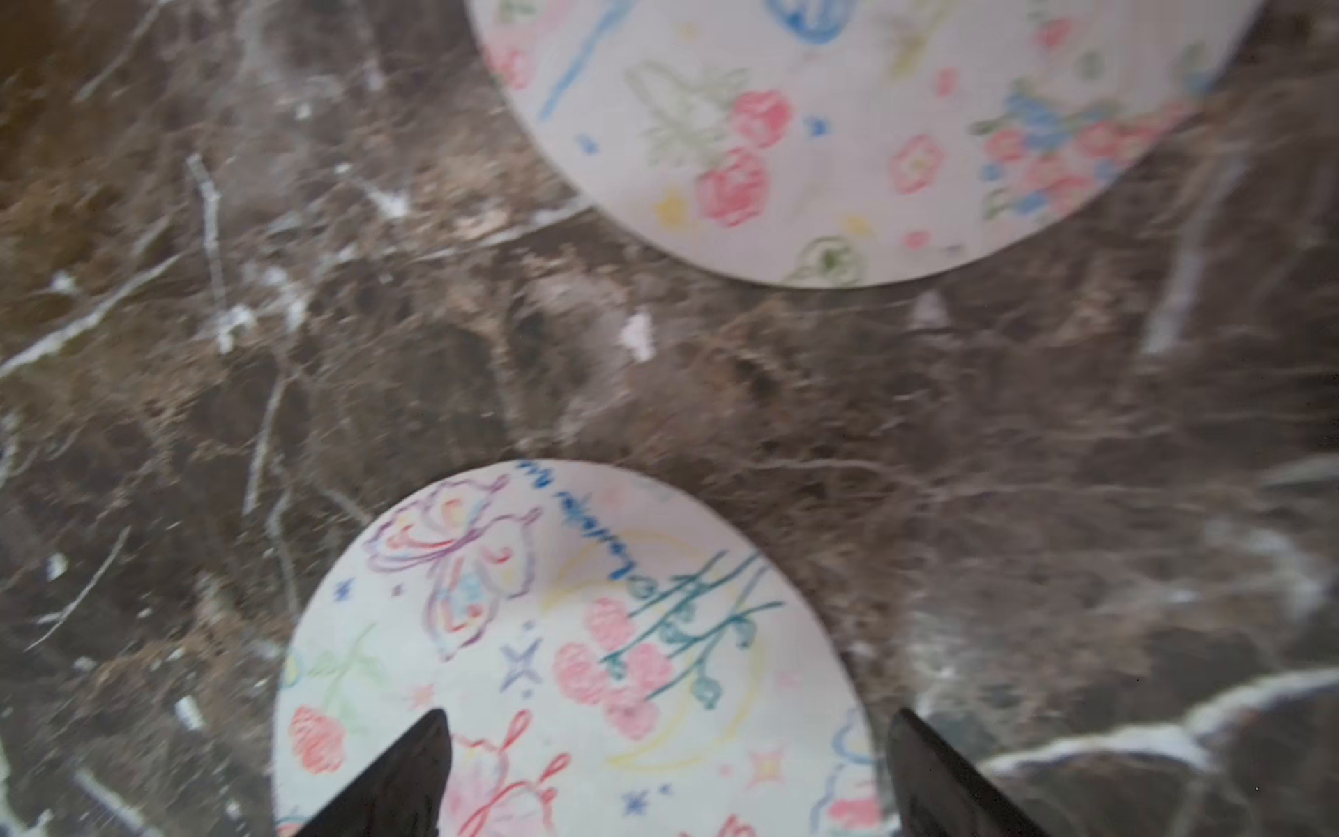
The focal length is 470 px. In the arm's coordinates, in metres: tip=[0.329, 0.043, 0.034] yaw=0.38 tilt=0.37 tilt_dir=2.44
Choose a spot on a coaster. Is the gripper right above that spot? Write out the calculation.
Coaster: pixel (551, 600)
Spot straight below the gripper: (702, 618)
Gap right in the image ~ -0.041 m
Gap up in the image ~ 0.000 m
Image right, in the arm's axes = (cos(yaw), sin(yaw)) = (cos(0.38), sin(0.38)) = (0.929, 0.371)
Image up, in the arm's axes = (-sin(yaw), cos(yaw)) = (-0.371, 0.929)
Move = gap right * image right + gap up * image up = -0.041 * (0.929, 0.371) + 0.000 * (-0.371, 0.929) = (-0.038, -0.015) m
New position = tip + move = (0.329, 0.043) + (-0.038, -0.015) = (0.291, 0.028) m
Length of the move = sqrt((-0.038)**2 + (-0.015)**2) = 0.041 m
Lined up (within 0.02 m)? 0.041 >= 0.02, so no
